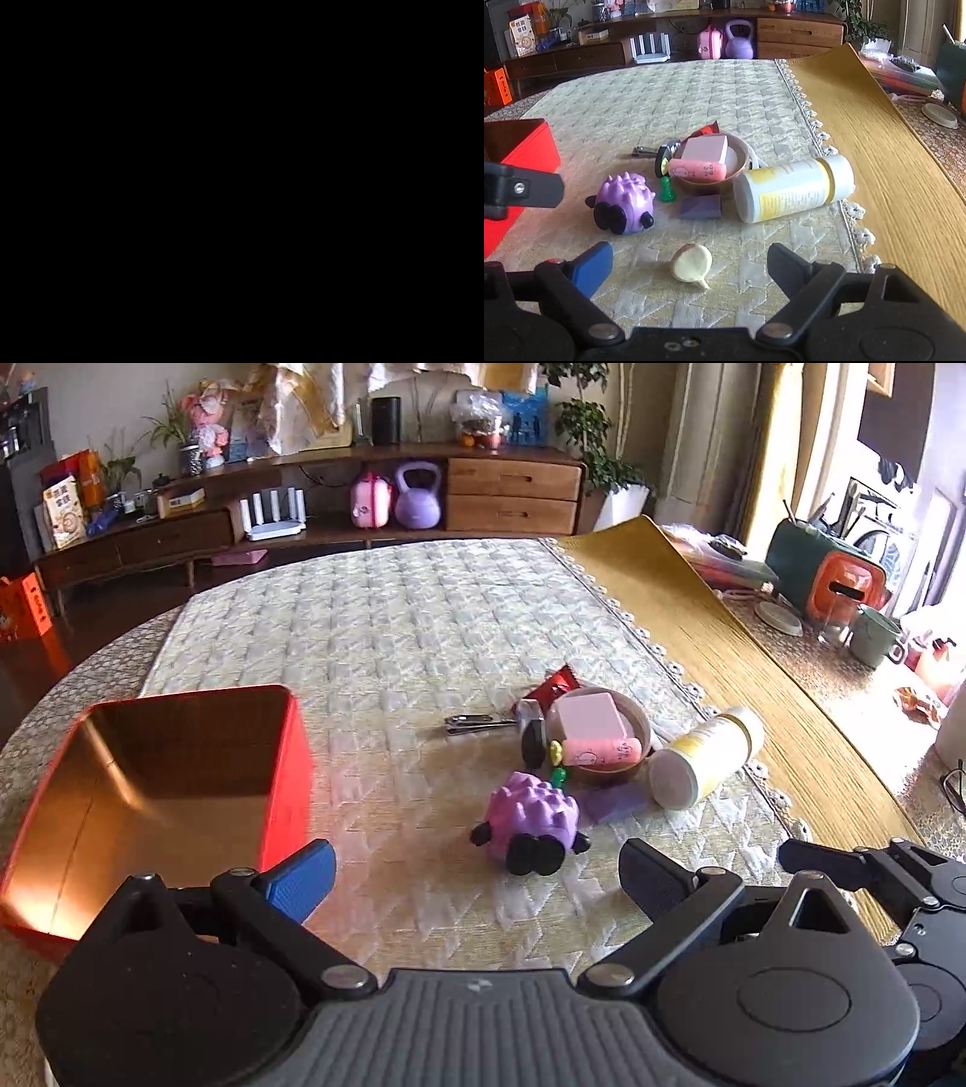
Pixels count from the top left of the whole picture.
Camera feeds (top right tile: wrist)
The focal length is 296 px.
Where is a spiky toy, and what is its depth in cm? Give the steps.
Location: (624, 203)
Edge pixels: (594, 220), (652, 190)
Size in the image = √((652 − 594)² + (220 − 190)²) = 65 px
Physical size ≈ 5.5 cm
Distance = focal length × physical size / size in the image = 296 × 5.5 / 65 = 25.0 cm
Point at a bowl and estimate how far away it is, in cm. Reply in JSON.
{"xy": [737, 161], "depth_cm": 28.1}
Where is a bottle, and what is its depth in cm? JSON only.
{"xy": [793, 191], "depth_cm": 22.9}
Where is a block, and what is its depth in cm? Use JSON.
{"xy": [706, 149], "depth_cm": 28.6}
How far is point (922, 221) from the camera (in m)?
0.226
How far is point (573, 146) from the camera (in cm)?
38.7
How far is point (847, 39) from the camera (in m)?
1.320
